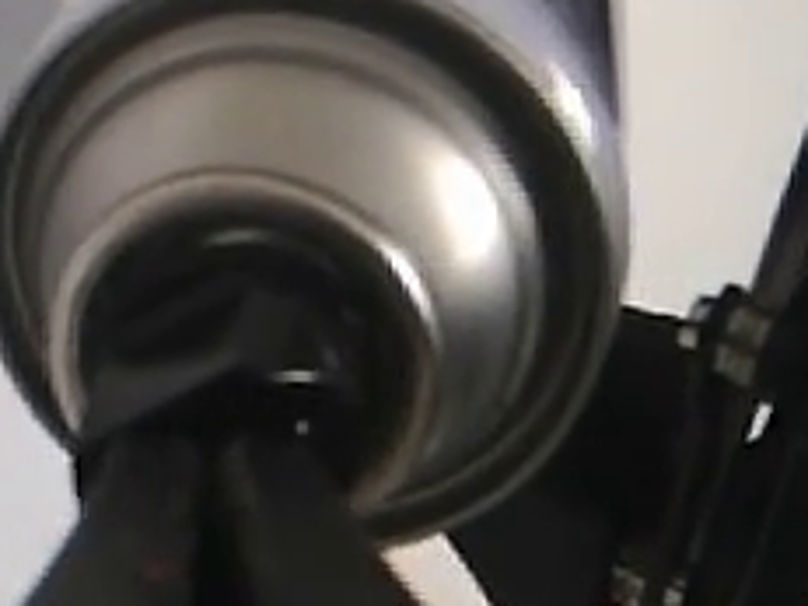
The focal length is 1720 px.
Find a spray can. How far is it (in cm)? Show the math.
Location: (348, 68)
Edges: (32, 62), (627, 246)
Size in the image = √((627 − 32)² + (246 − 62)²) = 623 px
Physical size ≈ 5.4 cm
Distance = focal length × physical size / size in the image = 1720 × 5.4 / 623 = 14.9 cm
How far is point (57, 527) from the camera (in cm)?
28.7
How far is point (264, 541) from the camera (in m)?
0.099
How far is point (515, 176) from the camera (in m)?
0.145
